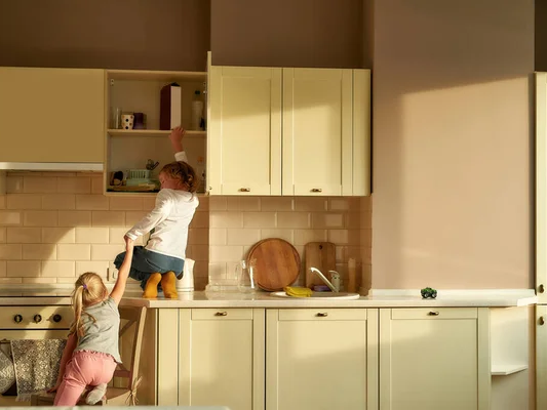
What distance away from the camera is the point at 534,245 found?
489 centimetres

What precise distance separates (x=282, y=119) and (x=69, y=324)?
1.68 meters

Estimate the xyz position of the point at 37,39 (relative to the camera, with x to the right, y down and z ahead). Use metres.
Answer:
(-1.48, -1.04, 5.29)

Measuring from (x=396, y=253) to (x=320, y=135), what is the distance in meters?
0.81

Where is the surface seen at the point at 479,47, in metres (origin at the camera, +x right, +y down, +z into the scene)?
(1.20, -0.92, 4.91)

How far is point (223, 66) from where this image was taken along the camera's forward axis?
4.98 meters

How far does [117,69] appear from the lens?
5.23 meters

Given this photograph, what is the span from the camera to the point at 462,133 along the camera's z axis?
489 cm

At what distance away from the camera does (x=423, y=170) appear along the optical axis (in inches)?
192

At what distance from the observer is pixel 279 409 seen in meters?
4.59

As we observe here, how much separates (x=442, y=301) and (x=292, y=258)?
1.01 metres

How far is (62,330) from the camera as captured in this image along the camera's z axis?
473 cm

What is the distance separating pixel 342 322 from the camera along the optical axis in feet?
15.1

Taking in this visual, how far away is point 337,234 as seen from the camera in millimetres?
5281

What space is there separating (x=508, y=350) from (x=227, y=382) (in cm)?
161

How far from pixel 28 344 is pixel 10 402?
0.33 metres

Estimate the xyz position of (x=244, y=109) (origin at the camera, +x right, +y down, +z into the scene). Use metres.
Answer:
(-0.17, -0.56, 4.89)

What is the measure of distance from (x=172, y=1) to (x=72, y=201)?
1.42 metres
